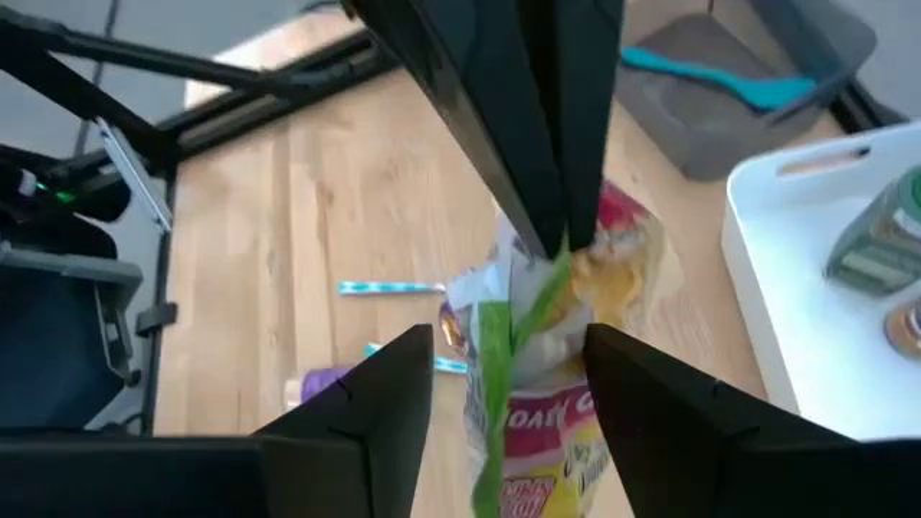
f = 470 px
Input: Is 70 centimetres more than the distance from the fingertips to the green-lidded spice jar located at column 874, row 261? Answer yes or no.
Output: Yes.
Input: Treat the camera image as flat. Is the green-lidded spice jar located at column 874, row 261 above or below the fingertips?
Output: Above.
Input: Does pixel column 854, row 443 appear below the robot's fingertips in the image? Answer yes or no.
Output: Yes.
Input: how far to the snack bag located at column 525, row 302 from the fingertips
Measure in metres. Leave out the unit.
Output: 0.024
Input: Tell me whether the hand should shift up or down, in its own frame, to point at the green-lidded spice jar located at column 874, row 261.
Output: down
